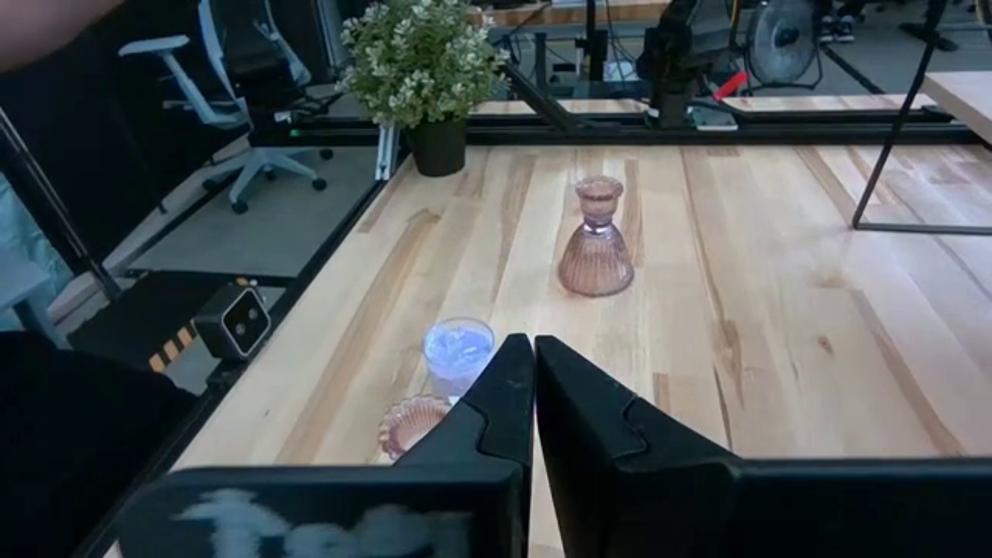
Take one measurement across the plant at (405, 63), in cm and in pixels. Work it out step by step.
Real size ~ 16.5 cm
Edges: (354, 63), (501, 63)
Size in pixels = 501 - 354 = 147 px
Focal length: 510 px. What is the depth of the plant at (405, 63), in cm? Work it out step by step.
Distance = focal length * real size / size in pixels = 510 * 16.5 / 147 = 57.2 cm
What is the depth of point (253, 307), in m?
0.41
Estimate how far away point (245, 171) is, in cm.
253.8
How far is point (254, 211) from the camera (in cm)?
241.6
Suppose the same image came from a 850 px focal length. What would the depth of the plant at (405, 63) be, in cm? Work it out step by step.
Distance = focal length * real size / size in pixels = 850 * 16.5 / 147 = 95.4 cm
